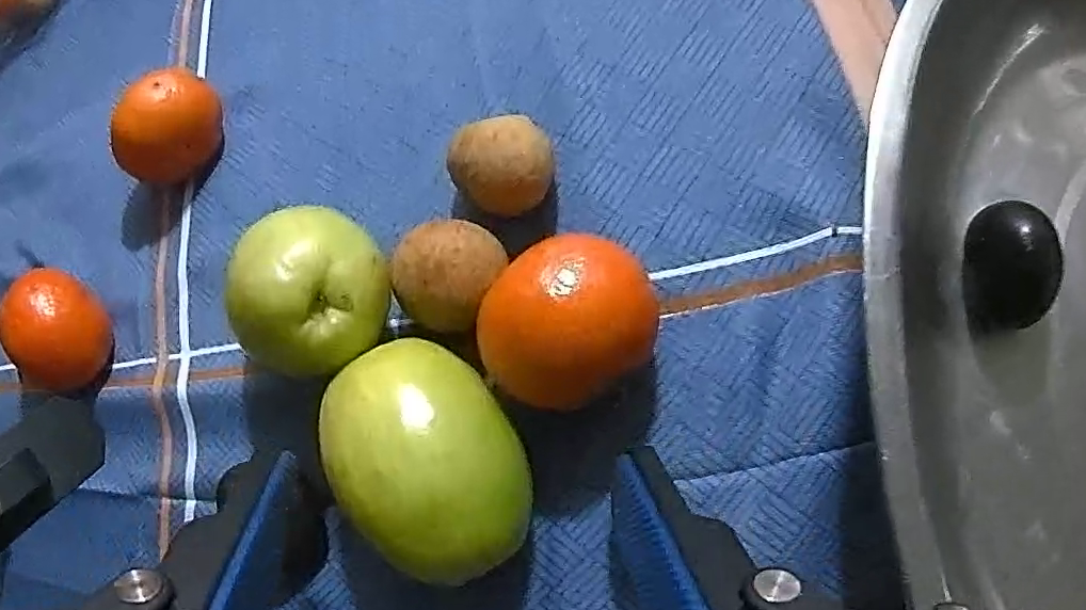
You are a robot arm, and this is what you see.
Give the depth of the green apple relative to the camera. Answer in a sentence.
Answer:
The depth is 0.129 metres.
What distance separates the green apple seen at (307,290) from the large green fruit seen at (422,461)? Tell me briefly.
Answer:
approx 0.041 metres
the green apple how wide
Answer in a sentence.
Answer:
I'd put it at 0.037 metres.
